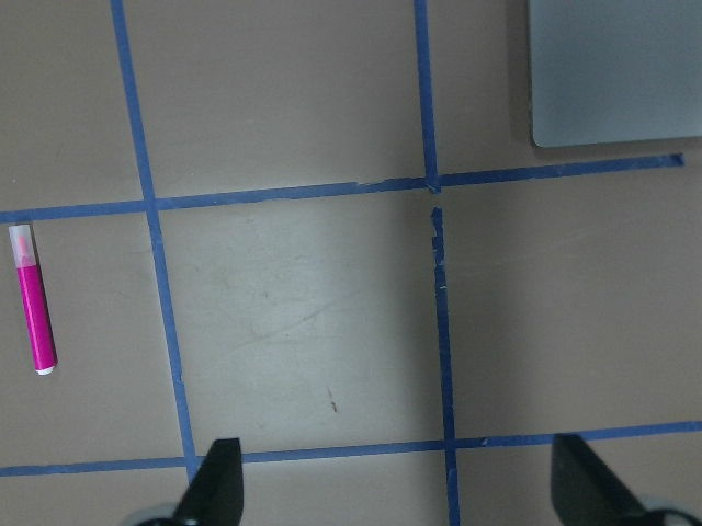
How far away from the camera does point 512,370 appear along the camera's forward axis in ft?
1.49

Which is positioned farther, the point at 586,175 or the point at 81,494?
the point at 81,494

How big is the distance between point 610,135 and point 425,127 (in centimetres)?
14.8

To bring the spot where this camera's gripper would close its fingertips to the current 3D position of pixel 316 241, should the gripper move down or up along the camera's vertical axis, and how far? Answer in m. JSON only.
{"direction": "up", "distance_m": 0.078}

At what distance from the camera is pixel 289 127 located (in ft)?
1.38

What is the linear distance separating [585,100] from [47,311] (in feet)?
1.61

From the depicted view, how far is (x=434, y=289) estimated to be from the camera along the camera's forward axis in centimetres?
44.3

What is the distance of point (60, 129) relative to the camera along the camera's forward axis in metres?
0.42

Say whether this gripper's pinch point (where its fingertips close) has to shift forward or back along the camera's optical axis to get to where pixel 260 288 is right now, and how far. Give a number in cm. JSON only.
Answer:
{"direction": "forward", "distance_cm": 28.5}

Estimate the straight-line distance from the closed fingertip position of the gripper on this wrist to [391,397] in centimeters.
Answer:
30.9

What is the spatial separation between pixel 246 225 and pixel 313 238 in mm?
58

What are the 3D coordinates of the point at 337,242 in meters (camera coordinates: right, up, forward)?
(-0.014, 0.019, 0.437)

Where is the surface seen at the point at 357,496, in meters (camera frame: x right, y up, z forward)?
(0.003, -0.219, 0.481)

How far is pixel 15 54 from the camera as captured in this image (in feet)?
1.35

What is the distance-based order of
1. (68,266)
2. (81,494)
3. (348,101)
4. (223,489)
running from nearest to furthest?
(223,489) < (348,101) < (68,266) < (81,494)

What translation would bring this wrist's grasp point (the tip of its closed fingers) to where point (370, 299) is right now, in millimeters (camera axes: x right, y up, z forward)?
(2, 27, 285)

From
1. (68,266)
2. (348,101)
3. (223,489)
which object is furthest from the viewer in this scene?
(68,266)

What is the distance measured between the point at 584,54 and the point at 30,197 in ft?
1.55

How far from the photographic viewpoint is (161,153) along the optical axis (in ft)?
1.40

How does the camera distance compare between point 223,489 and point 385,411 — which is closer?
point 223,489

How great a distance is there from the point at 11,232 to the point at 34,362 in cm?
11.5

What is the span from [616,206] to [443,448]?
0.26 meters

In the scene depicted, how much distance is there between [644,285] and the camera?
1.435 feet

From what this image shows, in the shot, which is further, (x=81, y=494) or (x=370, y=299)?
(x=81, y=494)

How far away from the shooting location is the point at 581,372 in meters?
0.45

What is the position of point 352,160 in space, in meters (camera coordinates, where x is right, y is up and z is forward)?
(-0.001, 0.087, 0.424)

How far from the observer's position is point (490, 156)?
0.42 metres
